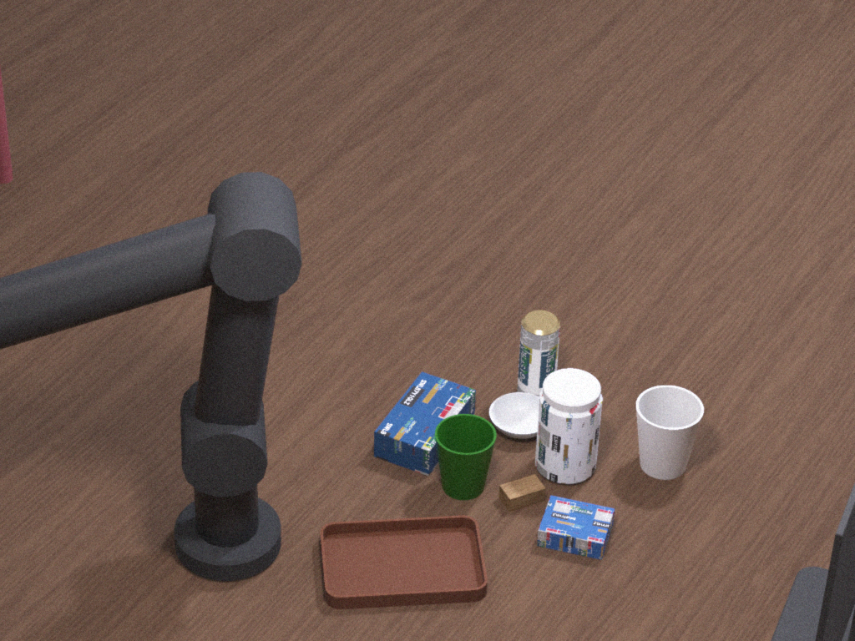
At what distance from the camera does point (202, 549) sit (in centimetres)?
282.5

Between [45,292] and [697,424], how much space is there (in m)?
0.89

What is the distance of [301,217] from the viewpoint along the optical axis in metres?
3.44

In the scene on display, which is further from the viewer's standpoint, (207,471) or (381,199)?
(381,199)

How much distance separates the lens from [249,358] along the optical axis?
264.4cm

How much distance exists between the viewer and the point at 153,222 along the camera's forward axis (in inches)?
134.90

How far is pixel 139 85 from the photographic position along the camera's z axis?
146.70 inches

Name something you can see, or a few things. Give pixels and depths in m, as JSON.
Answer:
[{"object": "bowl", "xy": [516, 415], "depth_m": 3.088}]

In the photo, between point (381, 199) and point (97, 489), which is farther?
point (381, 199)

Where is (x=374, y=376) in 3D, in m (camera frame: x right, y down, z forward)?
(-0.075, 0.078, 3.153)

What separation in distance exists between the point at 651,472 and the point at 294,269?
690mm

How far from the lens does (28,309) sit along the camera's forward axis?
2.57 metres

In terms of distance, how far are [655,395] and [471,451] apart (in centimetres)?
25.8

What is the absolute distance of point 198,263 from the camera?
2.55 metres

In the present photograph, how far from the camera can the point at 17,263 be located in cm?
333.8

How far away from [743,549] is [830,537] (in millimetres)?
118

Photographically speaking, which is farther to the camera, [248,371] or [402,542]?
[402,542]

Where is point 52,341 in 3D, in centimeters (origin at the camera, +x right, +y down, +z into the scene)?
(-53.5, 3.0, 319.6)
